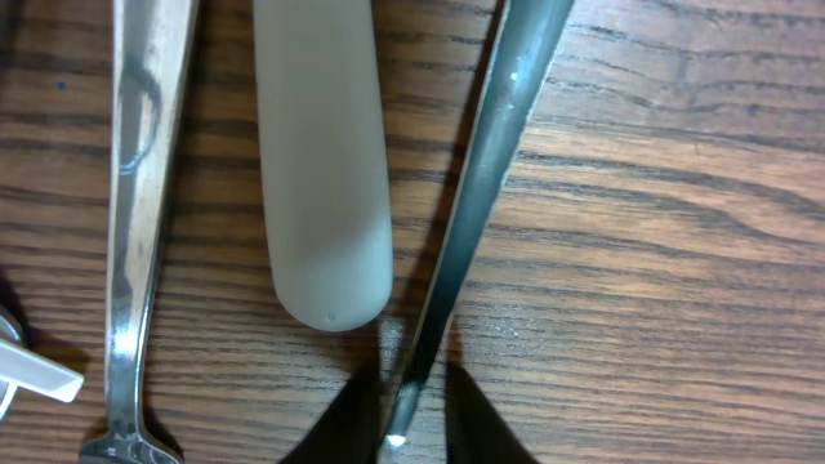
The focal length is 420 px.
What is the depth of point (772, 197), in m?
0.079
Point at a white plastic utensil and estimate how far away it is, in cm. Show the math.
Location: (319, 96)
Edges: (261, 168), (385, 159)
Size in pixels = √((385 − 261)² + (168 − 159)²) = 124 px
True size ≈ 2.1 cm
Distance from the camera = focal length × true size ÷ size in pixels = 420 × 2.1 ÷ 124 = 7.1 cm
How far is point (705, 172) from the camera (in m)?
0.076
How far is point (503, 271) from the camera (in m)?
0.084
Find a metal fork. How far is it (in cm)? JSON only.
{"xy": [152, 21], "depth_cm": 6.4}
